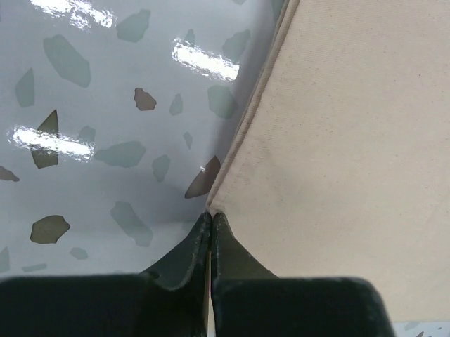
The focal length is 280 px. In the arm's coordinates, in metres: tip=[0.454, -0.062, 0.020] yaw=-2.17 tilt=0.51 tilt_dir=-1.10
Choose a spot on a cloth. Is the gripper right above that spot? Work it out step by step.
Cloth: at (332, 185)
Where the gripper would land: (213, 213)
Gap right in the picture ≈ 0.072 m
Gap up in the picture ≈ 0.010 m
Picture right, in the arm's axes = (cos(yaw), sin(yaw)) = (cos(-2.17), sin(-2.17)) = (-0.564, -0.826)
Picture up, in the arm's axes = (-sin(yaw), cos(yaw)) = (0.826, -0.564)
Move = gap right × picture right + gap up × picture up = 0.072 × (-0.564, -0.826) + 0.010 × (0.826, -0.564) = (-0.032, -0.065) m
Goal = tip + move = (0.454, -0.062) + (-0.032, -0.065) = (0.422, -0.127) m
Length of the move = √((-0.032)² + (-0.065)²) = 0.072 m
Lined up (within 0.02 m)? 0.072 ≥ 0.02, so no
